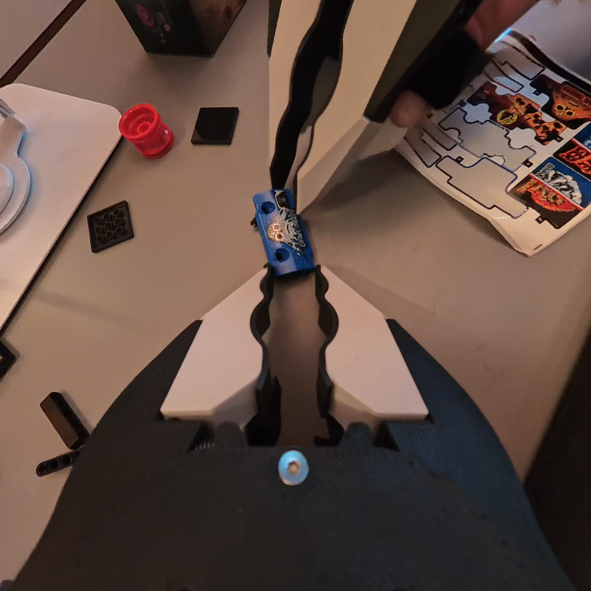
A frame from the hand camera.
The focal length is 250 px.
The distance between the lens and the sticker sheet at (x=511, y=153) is 148 millimetres.
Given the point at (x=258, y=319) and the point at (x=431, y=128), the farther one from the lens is the point at (x=431, y=128).
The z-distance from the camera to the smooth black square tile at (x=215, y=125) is 190 millimetres.
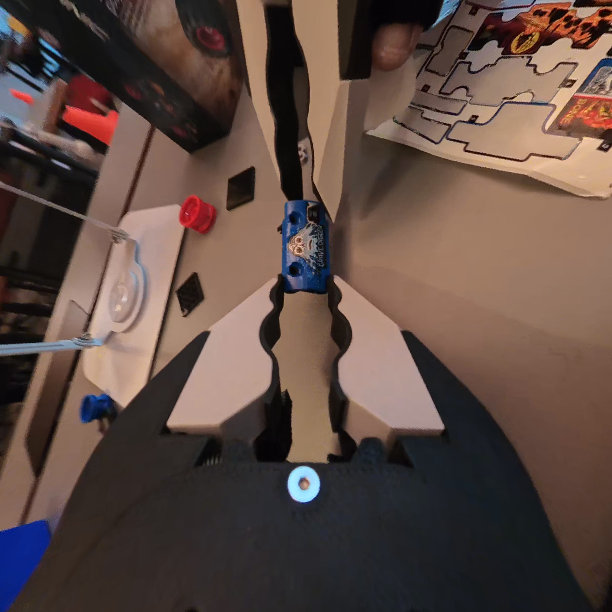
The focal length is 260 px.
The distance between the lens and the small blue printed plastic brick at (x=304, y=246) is 146 millimetres.
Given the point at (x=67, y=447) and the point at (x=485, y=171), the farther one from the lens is the point at (x=67, y=447).
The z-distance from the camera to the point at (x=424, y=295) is 136 millimetres.
